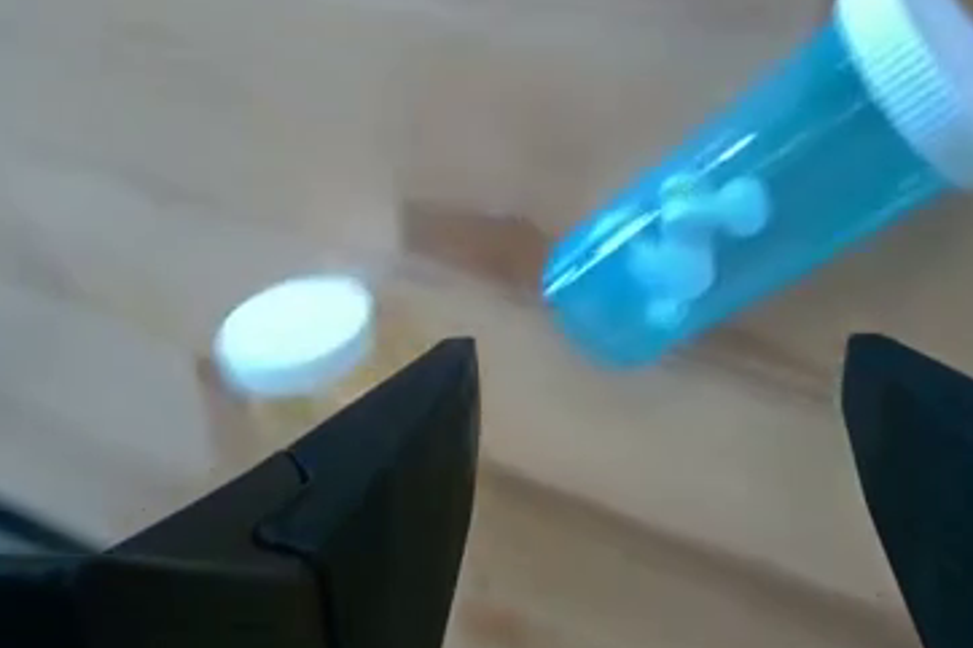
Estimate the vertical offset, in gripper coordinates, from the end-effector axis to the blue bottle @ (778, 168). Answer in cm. up: 2.5
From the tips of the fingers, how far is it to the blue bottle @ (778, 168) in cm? 2.8
